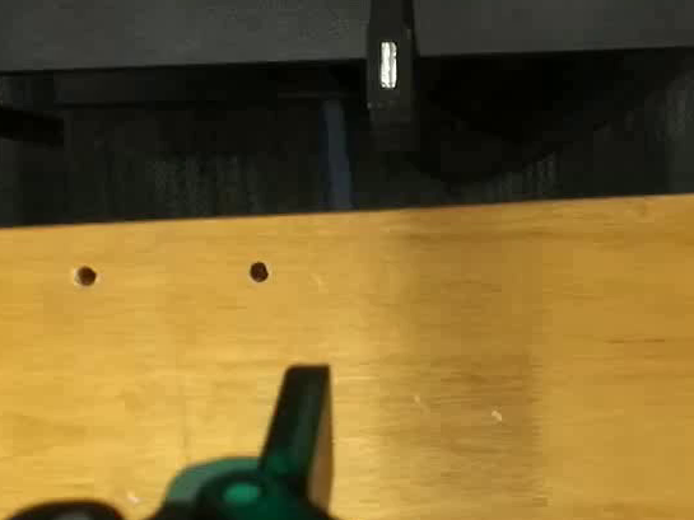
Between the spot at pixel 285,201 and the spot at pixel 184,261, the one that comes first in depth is the spot at pixel 184,261.
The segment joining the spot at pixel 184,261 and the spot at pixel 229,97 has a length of 75.6 cm.
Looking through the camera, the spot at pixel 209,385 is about 44.6 cm away.
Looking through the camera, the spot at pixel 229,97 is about 117.0 cm away.
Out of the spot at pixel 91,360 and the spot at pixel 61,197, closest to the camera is the spot at pixel 91,360.
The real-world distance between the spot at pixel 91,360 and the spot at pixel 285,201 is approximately 82.3 cm.
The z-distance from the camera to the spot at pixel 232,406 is 44.5 cm.
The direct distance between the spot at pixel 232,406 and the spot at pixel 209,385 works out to 1.4 cm.
